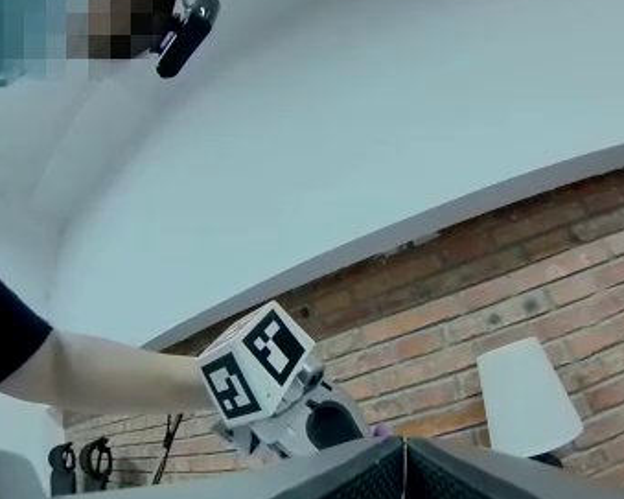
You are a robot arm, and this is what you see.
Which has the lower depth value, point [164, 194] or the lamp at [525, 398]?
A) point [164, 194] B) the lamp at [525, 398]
B
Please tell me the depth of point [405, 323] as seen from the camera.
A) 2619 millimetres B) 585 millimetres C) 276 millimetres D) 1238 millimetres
B
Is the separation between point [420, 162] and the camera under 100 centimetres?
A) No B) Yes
B
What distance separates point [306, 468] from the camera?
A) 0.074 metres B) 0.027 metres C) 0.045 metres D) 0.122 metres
A
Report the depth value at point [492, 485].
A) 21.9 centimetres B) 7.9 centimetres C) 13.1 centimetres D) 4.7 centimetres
D
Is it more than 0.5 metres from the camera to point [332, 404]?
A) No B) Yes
A
